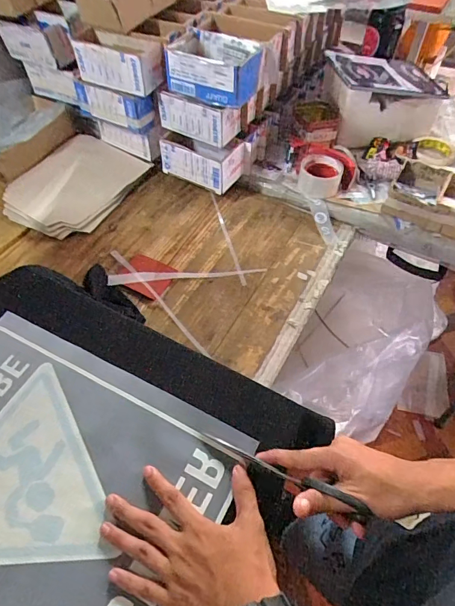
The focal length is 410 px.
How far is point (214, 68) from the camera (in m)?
0.721
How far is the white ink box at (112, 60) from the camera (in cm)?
80.2
